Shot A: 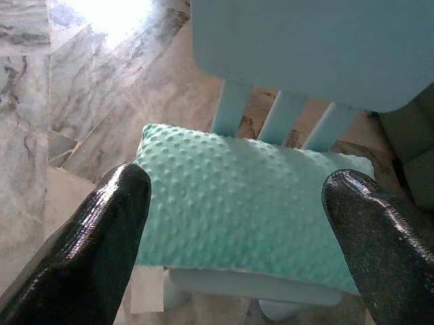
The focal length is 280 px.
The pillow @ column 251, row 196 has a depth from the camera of forty centimetres.
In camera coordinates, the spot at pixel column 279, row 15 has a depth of thirty-two centimetres.
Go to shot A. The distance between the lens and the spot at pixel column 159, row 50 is one hundred six centimetres.
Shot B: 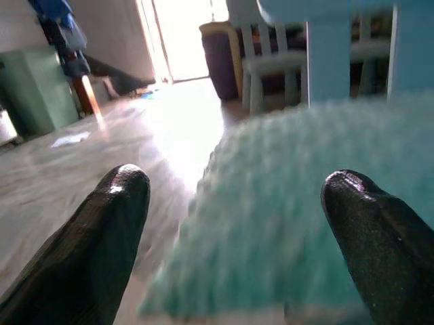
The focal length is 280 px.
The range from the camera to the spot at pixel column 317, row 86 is thirty-three centimetres.
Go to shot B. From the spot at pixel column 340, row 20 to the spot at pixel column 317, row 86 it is seven centimetres.
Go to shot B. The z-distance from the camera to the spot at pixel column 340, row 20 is thirty centimetres.
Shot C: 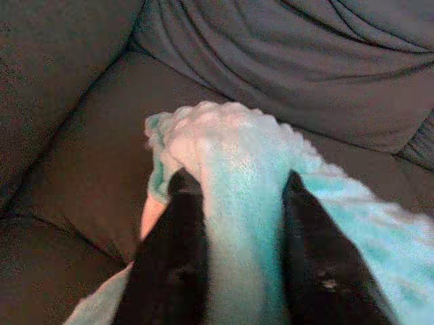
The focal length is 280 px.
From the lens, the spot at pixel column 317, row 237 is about seven centimetres away.
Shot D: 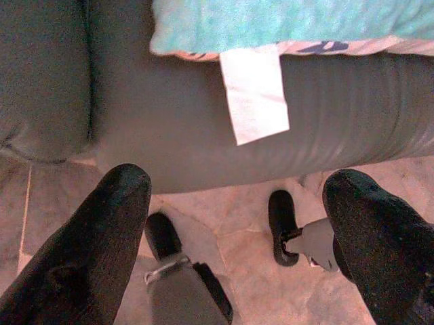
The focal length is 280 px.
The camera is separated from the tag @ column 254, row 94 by twenty centimetres.
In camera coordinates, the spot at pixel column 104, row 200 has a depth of seven centimetres.
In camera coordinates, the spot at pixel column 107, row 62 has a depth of twenty-one centimetres.
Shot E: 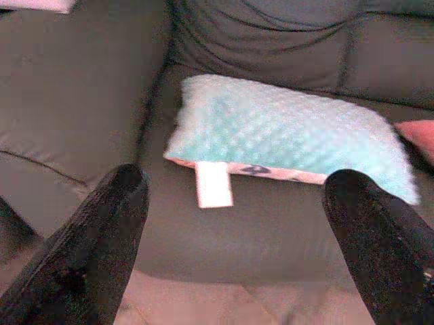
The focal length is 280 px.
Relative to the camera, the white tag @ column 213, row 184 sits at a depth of forty centimetres.
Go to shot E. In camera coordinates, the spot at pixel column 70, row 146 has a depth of thirty-four centimetres.
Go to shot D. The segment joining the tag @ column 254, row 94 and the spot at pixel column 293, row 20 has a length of five centimetres.
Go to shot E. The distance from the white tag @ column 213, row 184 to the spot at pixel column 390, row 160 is thirty centimetres.
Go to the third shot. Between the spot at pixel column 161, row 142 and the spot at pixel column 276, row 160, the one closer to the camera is the spot at pixel column 276, row 160.
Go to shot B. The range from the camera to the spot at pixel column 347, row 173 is nine centimetres.
